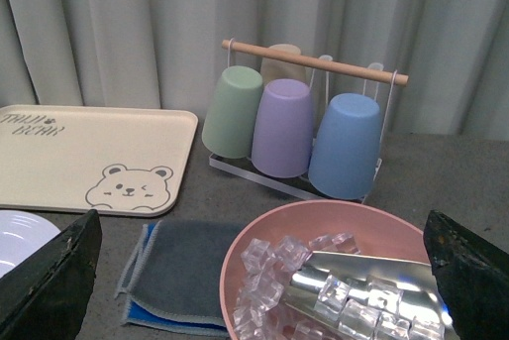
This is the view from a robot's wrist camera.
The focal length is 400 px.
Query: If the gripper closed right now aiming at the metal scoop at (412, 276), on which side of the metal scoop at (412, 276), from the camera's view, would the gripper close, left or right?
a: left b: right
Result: a
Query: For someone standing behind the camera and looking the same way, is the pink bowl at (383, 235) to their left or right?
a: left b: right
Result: b
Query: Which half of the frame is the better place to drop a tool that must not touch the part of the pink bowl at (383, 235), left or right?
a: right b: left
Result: b
